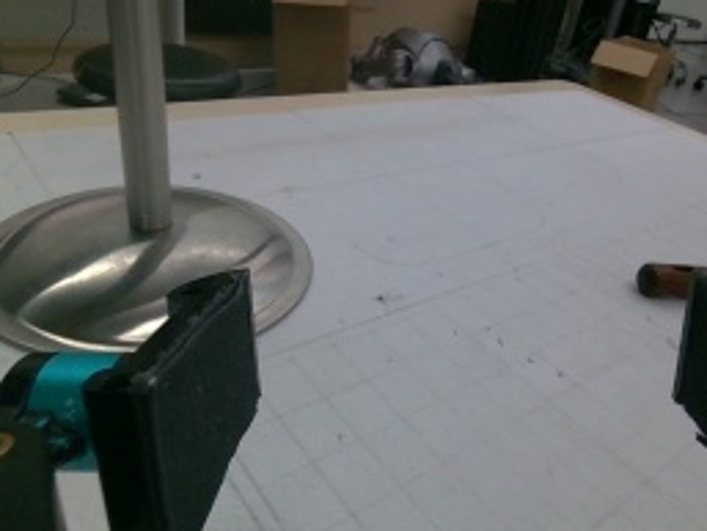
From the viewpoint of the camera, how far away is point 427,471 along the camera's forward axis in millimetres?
204

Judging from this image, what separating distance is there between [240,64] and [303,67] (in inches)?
20.94

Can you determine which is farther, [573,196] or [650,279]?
[573,196]

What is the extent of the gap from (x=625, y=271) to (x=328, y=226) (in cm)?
17.7

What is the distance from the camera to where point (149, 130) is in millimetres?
258

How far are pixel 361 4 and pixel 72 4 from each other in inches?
57.55

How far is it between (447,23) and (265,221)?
3.175 metres

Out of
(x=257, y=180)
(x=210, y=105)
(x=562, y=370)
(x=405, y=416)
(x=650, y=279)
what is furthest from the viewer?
(x=210, y=105)

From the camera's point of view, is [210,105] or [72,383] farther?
[210,105]

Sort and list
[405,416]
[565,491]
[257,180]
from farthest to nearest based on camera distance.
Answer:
[257,180] → [405,416] → [565,491]

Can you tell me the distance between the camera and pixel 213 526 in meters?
0.180

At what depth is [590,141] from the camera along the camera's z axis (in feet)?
1.770

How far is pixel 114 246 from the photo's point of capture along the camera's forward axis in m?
0.273

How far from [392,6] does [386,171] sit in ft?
9.338

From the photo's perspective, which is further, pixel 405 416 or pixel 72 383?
pixel 405 416

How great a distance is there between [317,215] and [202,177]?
3.15 inches

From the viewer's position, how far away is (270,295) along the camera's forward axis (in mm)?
275

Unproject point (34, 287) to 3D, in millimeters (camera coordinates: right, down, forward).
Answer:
(-128, 9, 253)

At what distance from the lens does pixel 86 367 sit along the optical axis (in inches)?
3.12

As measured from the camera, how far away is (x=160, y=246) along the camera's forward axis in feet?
0.910

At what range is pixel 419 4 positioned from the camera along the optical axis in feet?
9.987

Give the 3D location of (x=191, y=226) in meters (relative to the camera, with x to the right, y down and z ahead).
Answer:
(-0.077, -0.018, 0.296)

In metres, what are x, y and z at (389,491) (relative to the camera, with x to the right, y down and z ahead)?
(0.012, 0.075, 0.196)
